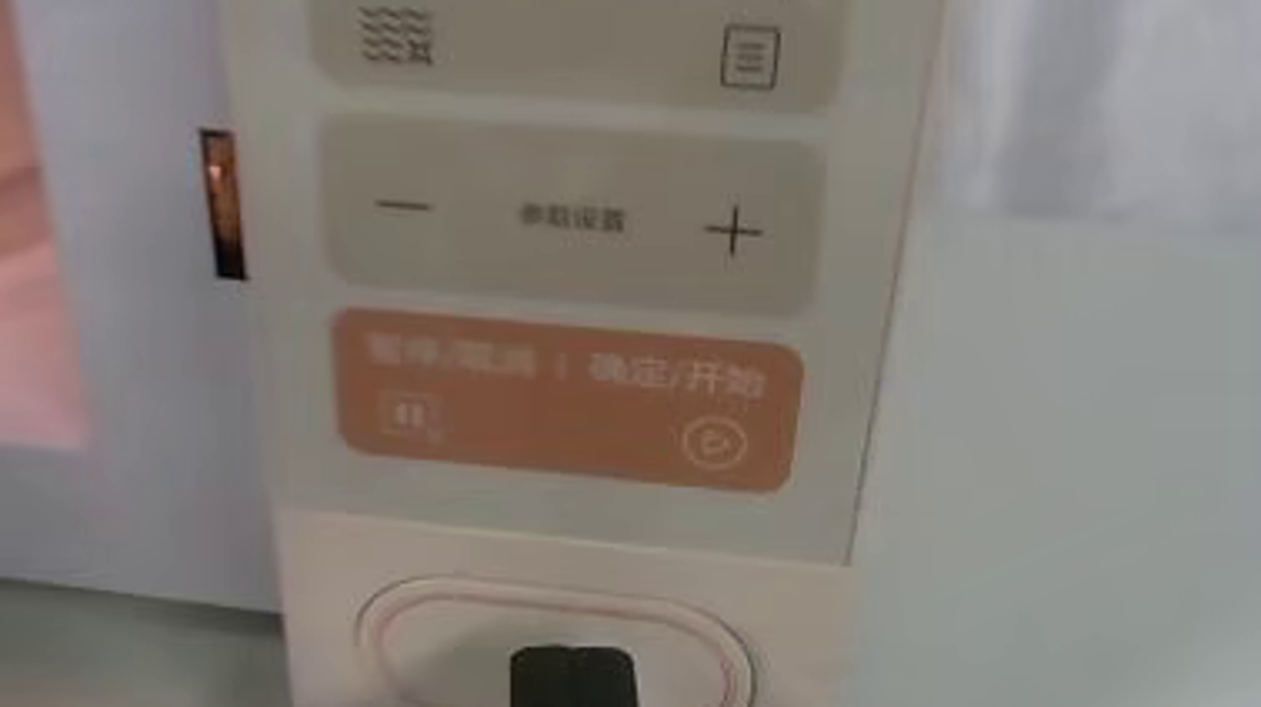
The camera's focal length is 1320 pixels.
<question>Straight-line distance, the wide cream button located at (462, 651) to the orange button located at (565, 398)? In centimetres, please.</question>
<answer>4.9</answer>
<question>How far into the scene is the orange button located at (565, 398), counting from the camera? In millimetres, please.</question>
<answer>165</answer>
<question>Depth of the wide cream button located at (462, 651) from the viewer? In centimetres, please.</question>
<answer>18.9</answer>
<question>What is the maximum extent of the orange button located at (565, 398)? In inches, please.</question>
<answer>2.3</answer>
